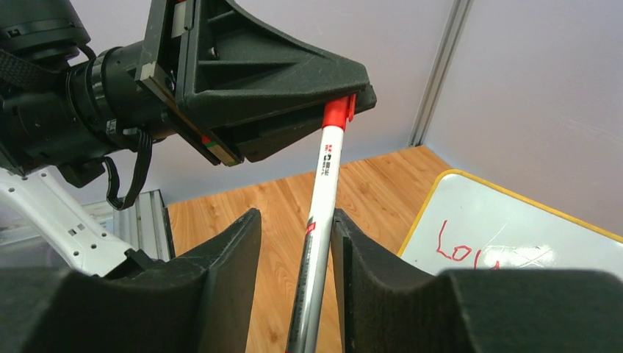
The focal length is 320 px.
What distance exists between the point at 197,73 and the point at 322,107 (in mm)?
61

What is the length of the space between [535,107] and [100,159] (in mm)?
755

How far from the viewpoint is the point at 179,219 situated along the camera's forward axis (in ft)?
2.102

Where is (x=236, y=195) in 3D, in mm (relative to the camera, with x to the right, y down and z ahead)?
(-159, 48, 704)

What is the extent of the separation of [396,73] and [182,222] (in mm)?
605

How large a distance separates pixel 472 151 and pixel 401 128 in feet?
0.653

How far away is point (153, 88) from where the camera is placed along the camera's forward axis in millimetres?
138

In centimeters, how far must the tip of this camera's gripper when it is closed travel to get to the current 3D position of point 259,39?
9.5

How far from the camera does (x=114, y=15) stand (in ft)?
1.576

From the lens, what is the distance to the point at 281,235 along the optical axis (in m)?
0.626

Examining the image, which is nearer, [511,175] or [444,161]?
[511,175]

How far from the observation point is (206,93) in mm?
137

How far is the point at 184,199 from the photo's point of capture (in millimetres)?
739

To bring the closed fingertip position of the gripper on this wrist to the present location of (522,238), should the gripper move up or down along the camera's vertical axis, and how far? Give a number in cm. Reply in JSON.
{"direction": "down", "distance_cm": 5.8}

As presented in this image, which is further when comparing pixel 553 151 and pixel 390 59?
pixel 390 59

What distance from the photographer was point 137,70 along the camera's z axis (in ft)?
0.454

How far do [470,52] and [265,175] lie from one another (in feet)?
1.882

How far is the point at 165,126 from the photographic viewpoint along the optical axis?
18.5 centimetres

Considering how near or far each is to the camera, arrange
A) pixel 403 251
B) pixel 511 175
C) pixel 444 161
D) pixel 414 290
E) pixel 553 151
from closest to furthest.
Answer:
pixel 414 290 < pixel 403 251 < pixel 553 151 < pixel 511 175 < pixel 444 161

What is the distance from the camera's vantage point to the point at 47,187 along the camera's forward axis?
1.260ft

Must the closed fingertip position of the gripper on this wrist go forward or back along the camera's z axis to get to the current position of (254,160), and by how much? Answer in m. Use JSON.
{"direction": "forward", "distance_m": 0.043}

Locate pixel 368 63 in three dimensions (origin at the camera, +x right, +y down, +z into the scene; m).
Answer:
(0.140, -0.257, 0.733)

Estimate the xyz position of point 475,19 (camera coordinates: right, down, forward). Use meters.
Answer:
(0.383, -0.354, 0.716)

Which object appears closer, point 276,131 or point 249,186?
point 276,131

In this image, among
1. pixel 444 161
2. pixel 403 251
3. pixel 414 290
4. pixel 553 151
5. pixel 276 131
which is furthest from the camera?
pixel 444 161

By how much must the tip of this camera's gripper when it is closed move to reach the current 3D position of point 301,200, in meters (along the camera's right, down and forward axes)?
(-0.009, 0.039, 0.561)

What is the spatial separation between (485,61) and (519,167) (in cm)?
25.1
